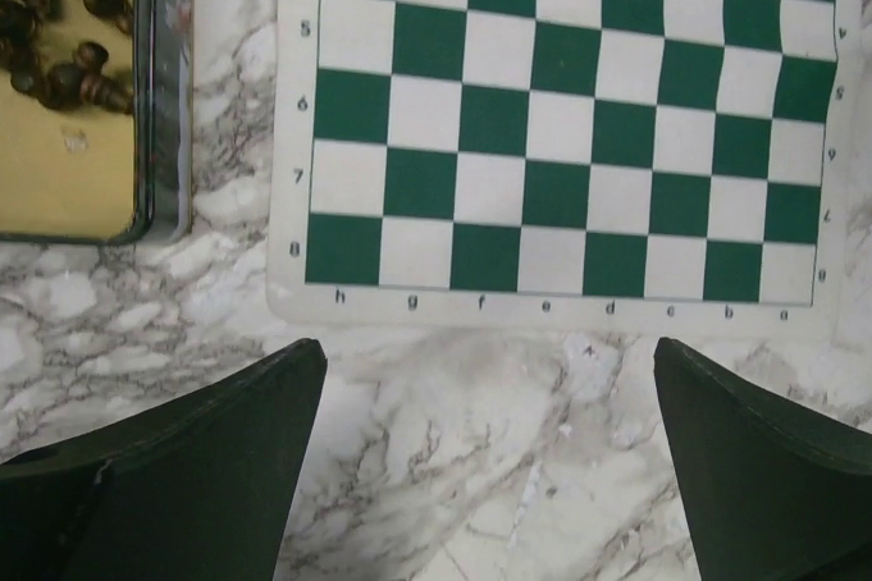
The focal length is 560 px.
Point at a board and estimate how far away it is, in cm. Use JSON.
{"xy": [560, 161], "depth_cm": 30.7}
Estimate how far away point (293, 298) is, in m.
0.286
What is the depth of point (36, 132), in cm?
25.9
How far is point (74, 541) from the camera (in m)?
0.064
